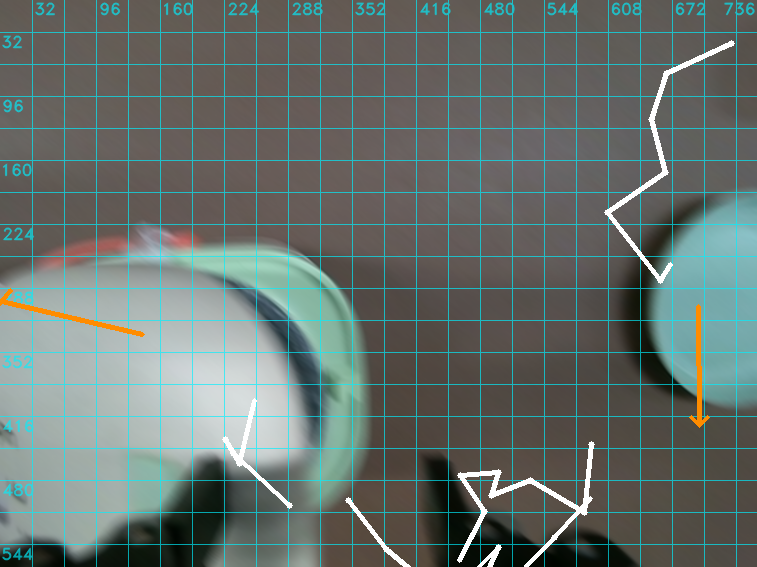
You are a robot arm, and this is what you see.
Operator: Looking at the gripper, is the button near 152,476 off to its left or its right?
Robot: left
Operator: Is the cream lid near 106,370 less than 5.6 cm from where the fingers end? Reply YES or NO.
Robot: NO
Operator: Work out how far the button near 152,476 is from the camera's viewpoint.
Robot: roughly 15.2 cm
